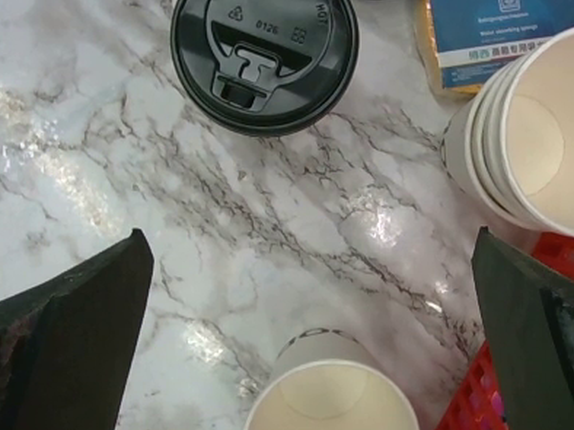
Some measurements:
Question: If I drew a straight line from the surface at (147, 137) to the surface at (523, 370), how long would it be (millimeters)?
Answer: 317 millimeters

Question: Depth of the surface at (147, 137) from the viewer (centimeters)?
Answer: 38.4 centimeters

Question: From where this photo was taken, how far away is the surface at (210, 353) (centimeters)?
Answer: 39.6 centimeters

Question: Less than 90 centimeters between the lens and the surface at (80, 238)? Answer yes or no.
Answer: yes

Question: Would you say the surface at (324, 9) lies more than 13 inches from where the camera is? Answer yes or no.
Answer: no

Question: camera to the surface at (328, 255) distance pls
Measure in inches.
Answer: 15.3 inches

